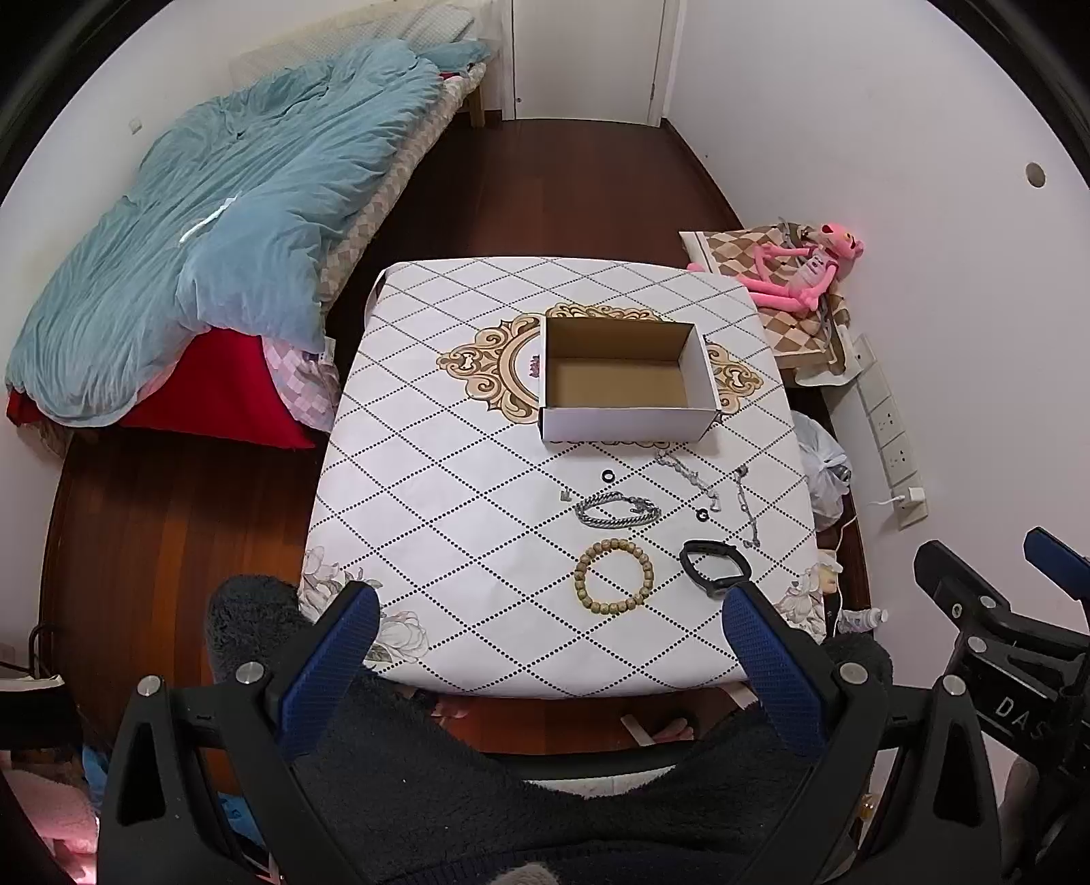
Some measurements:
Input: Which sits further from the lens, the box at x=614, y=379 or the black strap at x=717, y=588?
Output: I'd go with the box.
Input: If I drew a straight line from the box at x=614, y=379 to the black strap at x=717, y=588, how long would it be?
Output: Somewhere around 26 centimetres.
